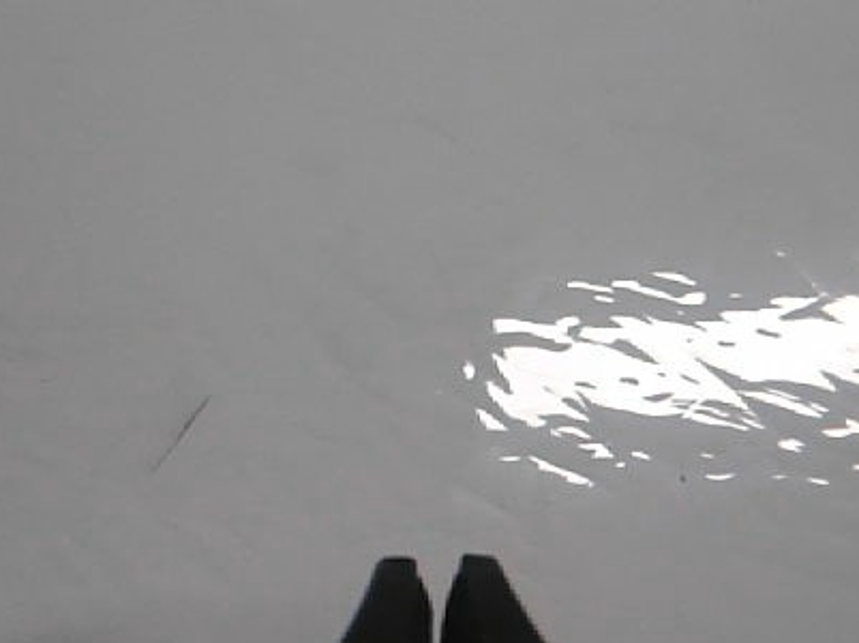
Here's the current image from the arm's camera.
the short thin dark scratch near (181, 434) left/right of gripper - Left
